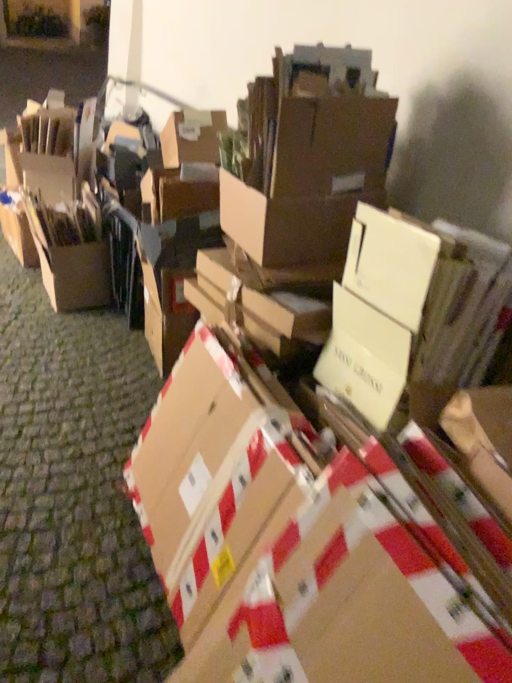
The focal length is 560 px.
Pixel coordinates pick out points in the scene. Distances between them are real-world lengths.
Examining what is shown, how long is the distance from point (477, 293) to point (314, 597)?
749mm

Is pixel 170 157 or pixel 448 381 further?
pixel 170 157

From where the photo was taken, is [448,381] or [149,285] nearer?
[448,381]

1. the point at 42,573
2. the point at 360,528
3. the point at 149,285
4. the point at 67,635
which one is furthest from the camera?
the point at 149,285

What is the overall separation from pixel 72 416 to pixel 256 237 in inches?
42.4

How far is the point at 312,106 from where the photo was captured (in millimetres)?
1427

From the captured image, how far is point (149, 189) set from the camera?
2.81 metres

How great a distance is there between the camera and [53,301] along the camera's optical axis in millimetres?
2855

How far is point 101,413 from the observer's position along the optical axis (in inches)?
86.3

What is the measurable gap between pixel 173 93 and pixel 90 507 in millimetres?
3020

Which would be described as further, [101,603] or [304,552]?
[101,603]

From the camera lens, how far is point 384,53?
181cm

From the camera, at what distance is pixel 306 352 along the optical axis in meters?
1.60

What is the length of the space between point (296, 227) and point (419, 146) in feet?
1.60

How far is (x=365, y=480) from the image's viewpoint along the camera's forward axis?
2.59ft

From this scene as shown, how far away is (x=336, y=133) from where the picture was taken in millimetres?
1467

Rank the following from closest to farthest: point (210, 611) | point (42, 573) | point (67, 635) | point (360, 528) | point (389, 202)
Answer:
point (360, 528) < point (210, 611) < point (67, 635) < point (42, 573) < point (389, 202)

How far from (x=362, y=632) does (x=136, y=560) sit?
105 centimetres

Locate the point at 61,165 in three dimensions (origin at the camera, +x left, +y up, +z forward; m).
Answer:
(1.07, 0.94, 3.11)

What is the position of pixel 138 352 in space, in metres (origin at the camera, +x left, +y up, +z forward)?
(0.55, -0.08, 2.63)

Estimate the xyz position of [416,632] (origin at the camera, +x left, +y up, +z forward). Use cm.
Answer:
(-19, -34, 64)

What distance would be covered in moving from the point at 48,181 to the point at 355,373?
95.9 inches

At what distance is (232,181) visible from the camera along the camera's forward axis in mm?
1796
